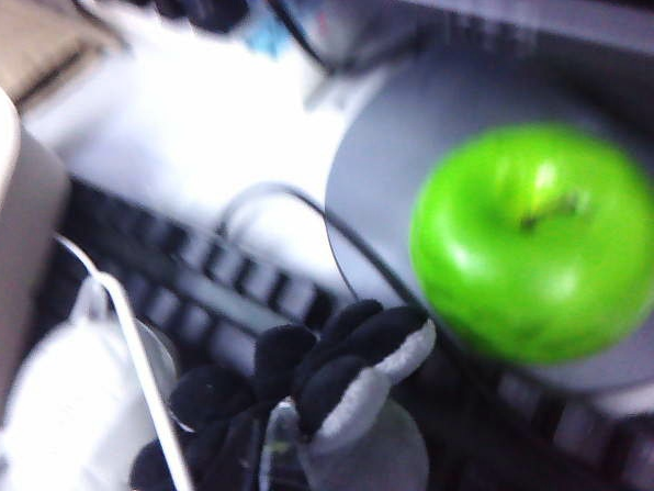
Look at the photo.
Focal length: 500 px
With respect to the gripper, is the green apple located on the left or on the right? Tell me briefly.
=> It's right for the green apple.
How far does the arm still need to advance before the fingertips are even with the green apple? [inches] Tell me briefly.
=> The green apple is 2.6 inches ahead.
